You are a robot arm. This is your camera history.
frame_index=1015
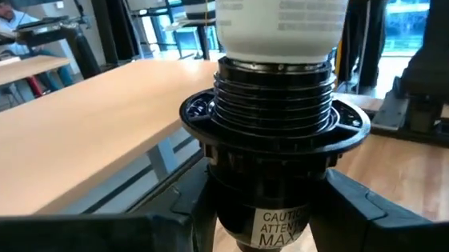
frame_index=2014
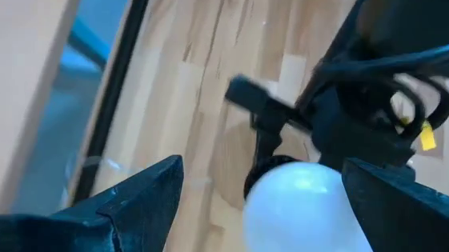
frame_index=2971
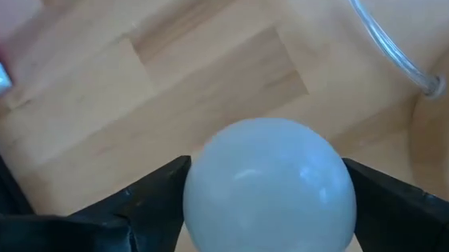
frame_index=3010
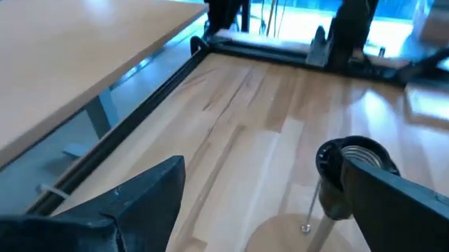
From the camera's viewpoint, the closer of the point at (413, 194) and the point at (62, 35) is the point at (413, 194).
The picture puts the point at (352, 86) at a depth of 65.6 cm.
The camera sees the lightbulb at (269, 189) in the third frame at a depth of 7.4 cm.
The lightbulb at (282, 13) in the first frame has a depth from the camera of 6.3 cm.
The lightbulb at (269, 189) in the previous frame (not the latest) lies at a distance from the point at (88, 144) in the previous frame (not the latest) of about 15.4 cm.
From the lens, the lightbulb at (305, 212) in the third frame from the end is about 13.6 cm away.
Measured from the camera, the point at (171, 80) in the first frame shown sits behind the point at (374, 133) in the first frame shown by 41.9 cm.
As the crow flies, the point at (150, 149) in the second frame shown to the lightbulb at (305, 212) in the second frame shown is 35.0 cm.
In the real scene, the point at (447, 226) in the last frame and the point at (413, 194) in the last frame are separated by 1.3 cm, point to point.
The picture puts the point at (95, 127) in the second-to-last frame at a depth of 18.1 cm.
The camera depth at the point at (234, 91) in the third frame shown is 16.2 cm.
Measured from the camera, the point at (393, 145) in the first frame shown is 52.5 cm away.
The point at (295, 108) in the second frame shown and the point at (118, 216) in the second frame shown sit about 17.9 cm from each other.
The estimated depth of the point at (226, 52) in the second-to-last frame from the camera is 15.9 cm.
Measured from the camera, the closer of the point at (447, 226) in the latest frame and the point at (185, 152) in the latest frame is the point at (447, 226) in the latest frame.
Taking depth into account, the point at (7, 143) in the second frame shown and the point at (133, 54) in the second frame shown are 23.9 cm apart.
